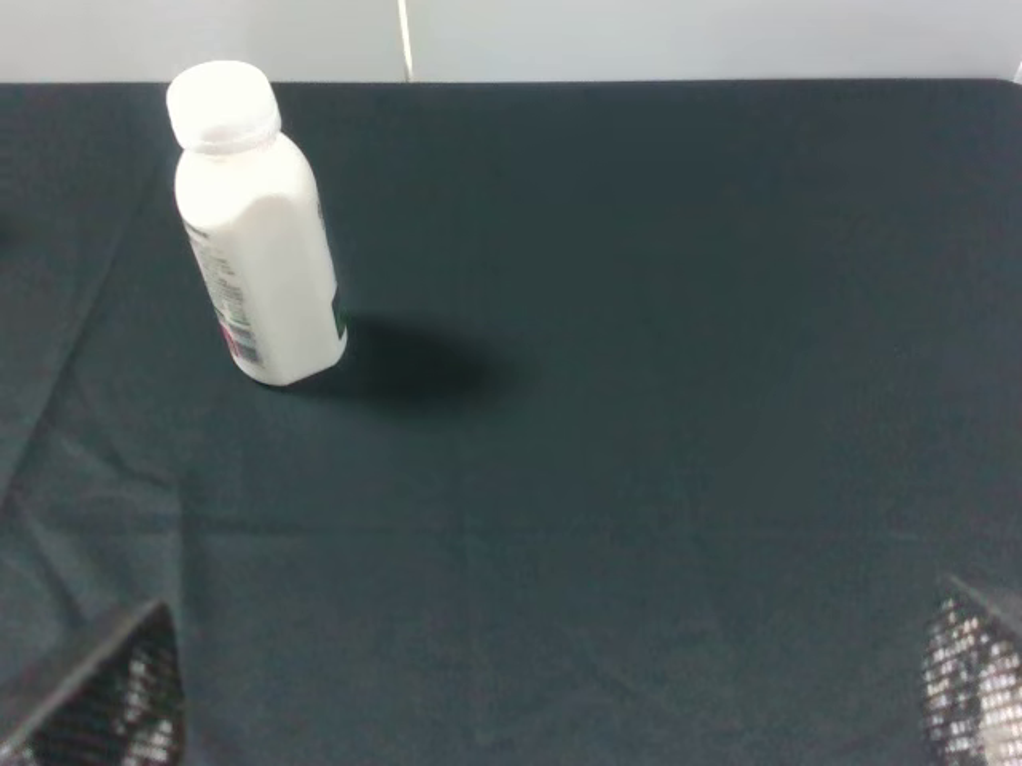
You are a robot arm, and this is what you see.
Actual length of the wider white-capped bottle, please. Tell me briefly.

It's about 155 millimetres long.

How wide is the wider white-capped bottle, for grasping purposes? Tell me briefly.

Something like 56 millimetres.

